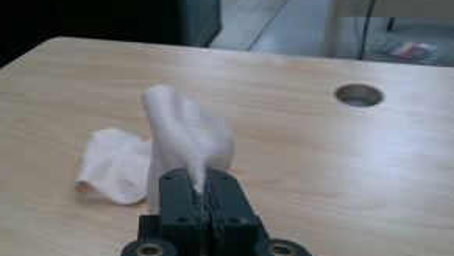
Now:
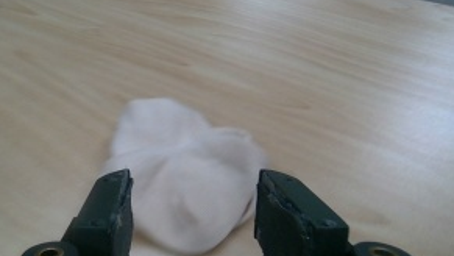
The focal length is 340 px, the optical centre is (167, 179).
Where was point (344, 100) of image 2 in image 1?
[223, 116]
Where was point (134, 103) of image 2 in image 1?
[94, 133]
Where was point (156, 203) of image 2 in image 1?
[110, 180]
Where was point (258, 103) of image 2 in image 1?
hidden
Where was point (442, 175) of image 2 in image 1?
[274, 145]
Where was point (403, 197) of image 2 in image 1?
[251, 159]
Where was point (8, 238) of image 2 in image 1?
[27, 216]
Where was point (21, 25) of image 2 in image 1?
[18, 103]
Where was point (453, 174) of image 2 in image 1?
[280, 144]
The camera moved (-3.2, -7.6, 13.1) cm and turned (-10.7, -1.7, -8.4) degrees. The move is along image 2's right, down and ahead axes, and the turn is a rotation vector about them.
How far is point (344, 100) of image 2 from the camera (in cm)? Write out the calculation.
Same point in image 1: (223, 116)
Lens distortion: small
With the camera's turn undone = (223, 116) rotated by (10.7, 1.7, 8.4) degrees = (251, 57)
Disparity in x = 251 - 344 = -93 px
Pixels from centre = 251 - 167 = 84 px
Depth = (focal length · move right - pixels from centre · move ahead) / disparity = (340 · (-3.2) - 84 · 13.1) / (-93) = (-1088 - 1100.4) / (-93) = -2188.4 / (-93) = 23.5 cm
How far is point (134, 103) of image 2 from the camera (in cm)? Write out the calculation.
Same point in image 1: (94, 133)
Lens distortion: small
With the camera's turn undone = (94, 133) rotated by (10.7, 1.7, 8.4) degrees = (114, 56)
Disparity in y = 56 - 103 = -47 px
Pixels from centre = 56 - 179 = -123 px
Depth = (focal length · move down - pixels from centre · move ahead) / disparity = (340 · (-7.6) - (-123) · 13.1) / (-47) = (-2584 - (-1611.3)) / (-47) = -972.7 / (-47) = 20.7 cm
